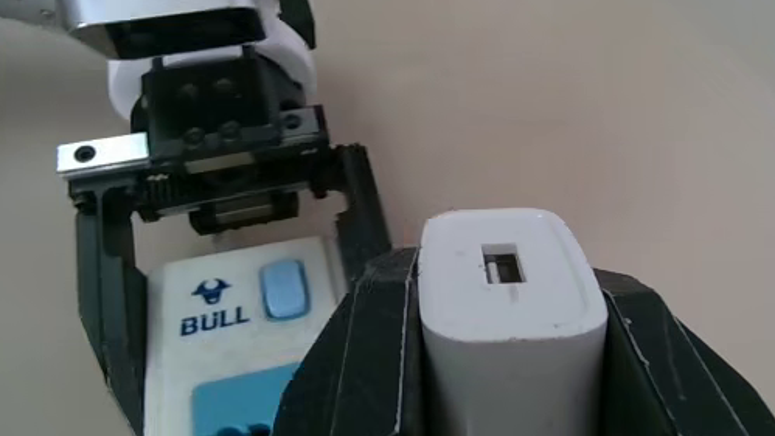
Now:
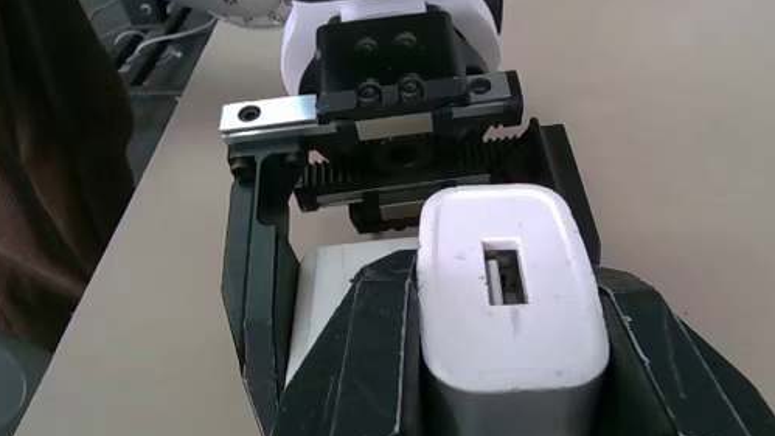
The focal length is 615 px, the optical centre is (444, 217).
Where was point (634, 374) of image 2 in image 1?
on the gripper
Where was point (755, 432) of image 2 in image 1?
on the gripper
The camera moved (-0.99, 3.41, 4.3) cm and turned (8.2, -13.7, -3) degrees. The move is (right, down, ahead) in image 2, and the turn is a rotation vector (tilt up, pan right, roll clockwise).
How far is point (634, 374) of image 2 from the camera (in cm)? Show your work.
Same point in image 1: it moves with the camera, so can't triangulate
Estimated depth ≈ 6.7 cm
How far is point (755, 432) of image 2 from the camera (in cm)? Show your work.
Same point in image 1: it moves with the camera, so can't triangulate
Estimated depth ≈ 6.1 cm
